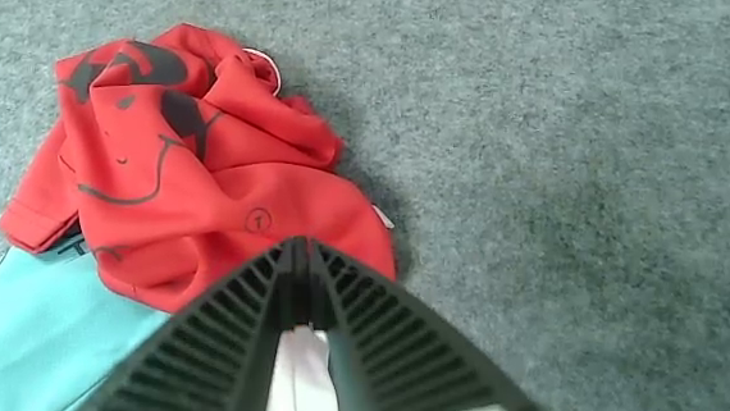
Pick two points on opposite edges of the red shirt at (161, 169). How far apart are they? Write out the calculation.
Real size ≈ 17.4 cm
Opposite edges: (17, 192), (340, 142)
Size in pixels = √((340 - 17)² + (192 - 142)²) = 327 px
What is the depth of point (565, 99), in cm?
31.2
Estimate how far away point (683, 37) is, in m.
0.313
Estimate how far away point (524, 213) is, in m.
0.293
